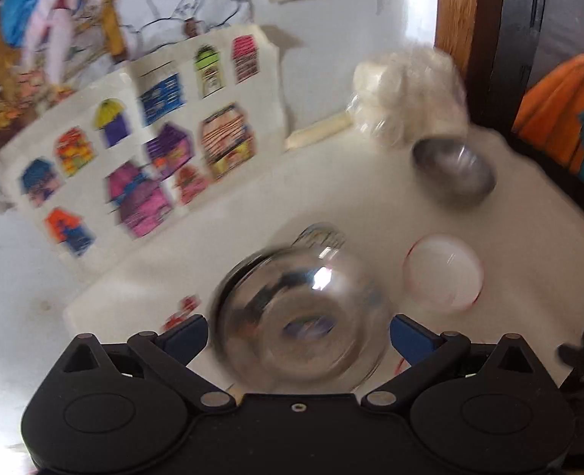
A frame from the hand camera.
Q: Give me the depth of pixel (147, 304).
A: 12.3 inches.
Q: How much is the distance from pixel (253, 116) to pixel (363, 131)?
A: 6.7 inches.
Q: Determine whether pixel (339, 174) is positioned farther from the camera than pixel (146, 200). (yes/no)
A: Yes.
Q: Camera distance of pixel (253, 116)?
A: 14.7 inches.
Q: Looking at this photo, what's the depth of pixel (302, 96)?
A: 16.0 inches.
